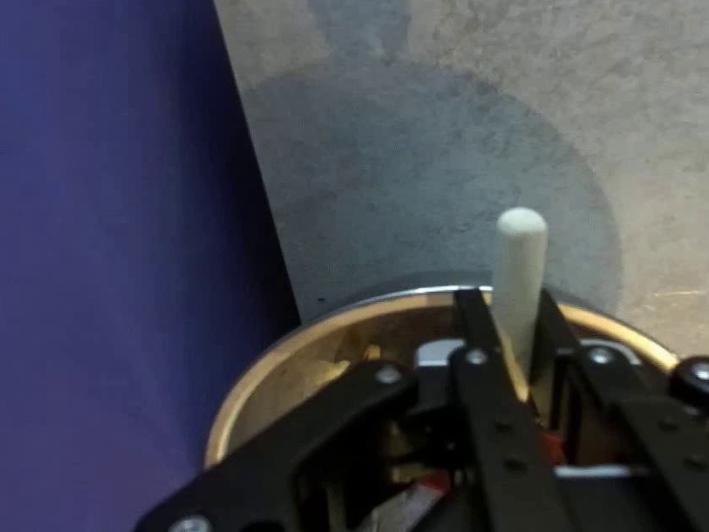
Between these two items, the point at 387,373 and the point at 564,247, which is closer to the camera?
the point at 387,373

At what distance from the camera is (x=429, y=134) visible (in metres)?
0.24

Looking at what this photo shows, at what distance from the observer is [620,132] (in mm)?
226

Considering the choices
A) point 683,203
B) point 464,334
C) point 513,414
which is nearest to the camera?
point 513,414

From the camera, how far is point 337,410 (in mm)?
110

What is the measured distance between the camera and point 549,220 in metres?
0.25

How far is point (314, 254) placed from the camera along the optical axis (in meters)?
0.27

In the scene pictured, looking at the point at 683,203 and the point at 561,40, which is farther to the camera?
the point at 683,203

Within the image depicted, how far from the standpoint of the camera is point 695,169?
0.23 metres

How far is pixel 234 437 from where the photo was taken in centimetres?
23.0

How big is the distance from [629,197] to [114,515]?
0.697 ft

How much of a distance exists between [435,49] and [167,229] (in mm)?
113

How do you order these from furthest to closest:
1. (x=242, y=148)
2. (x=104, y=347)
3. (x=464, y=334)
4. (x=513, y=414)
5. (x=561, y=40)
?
(x=242, y=148) > (x=561, y=40) > (x=104, y=347) > (x=464, y=334) > (x=513, y=414)

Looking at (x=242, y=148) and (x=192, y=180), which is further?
(x=242, y=148)

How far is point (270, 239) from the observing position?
0.29 metres

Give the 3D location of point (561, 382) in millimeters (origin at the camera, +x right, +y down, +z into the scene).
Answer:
(44, 25, 131)

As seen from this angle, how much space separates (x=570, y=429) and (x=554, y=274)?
140 mm

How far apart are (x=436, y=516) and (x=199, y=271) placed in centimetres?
16.7

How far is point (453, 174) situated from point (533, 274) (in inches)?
4.02

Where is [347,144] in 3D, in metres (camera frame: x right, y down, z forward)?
(-0.003, -0.047, 0.243)

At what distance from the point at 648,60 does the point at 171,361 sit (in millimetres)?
197

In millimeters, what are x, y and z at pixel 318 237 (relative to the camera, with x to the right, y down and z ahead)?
(-15, -12, 264)

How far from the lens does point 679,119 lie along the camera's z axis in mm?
221
